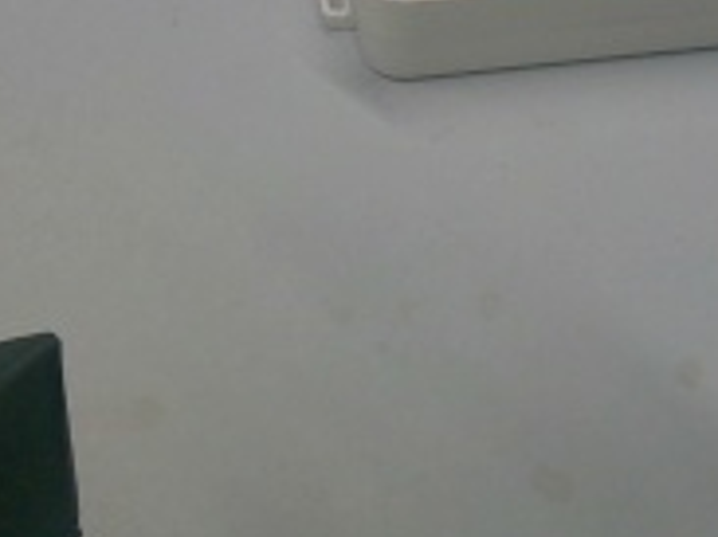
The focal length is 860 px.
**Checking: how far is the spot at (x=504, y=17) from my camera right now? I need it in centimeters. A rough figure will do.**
23 cm.

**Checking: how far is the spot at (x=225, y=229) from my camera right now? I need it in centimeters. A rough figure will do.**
21 cm.

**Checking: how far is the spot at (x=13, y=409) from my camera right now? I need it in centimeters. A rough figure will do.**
8 cm.

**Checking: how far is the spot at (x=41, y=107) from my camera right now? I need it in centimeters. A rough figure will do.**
24 cm.

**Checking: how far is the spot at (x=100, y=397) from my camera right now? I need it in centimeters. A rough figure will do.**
19 cm.

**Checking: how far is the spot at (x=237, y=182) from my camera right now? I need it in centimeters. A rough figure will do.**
22 cm.

